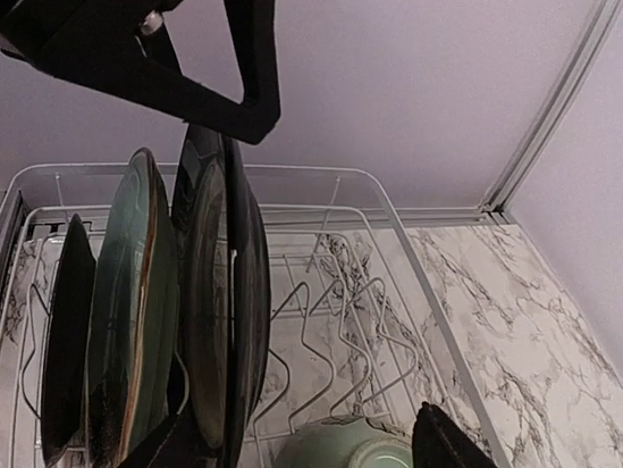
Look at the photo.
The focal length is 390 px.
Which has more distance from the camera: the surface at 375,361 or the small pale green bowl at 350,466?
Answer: The surface at 375,361
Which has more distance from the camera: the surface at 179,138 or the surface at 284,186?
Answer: The surface at 284,186
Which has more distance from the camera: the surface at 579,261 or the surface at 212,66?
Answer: The surface at 579,261
